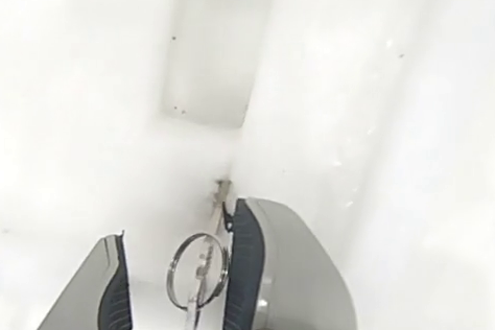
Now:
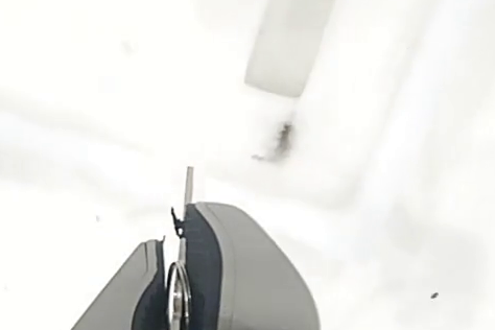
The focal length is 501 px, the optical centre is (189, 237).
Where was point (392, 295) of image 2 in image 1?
out of view
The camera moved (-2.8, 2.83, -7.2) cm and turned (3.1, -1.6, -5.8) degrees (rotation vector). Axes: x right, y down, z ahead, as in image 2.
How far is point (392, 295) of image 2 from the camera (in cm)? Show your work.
In image 1: out of view, so can't triangulate
Depth by eye ≈ 25.5 cm
